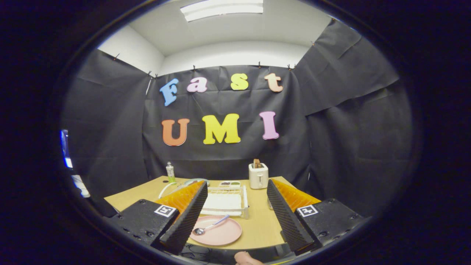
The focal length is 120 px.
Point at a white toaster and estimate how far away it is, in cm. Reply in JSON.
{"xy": [258, 175], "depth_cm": 73.3}
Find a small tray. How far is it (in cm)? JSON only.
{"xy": [230, 183], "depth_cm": 84.9}
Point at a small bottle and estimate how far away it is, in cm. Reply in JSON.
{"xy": [170, 172], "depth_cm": 75.0}
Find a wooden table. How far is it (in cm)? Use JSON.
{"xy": [259, 221], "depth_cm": 34.9}
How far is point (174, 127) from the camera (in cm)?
107.7
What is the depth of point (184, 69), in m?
1.25
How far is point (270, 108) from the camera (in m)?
1.14
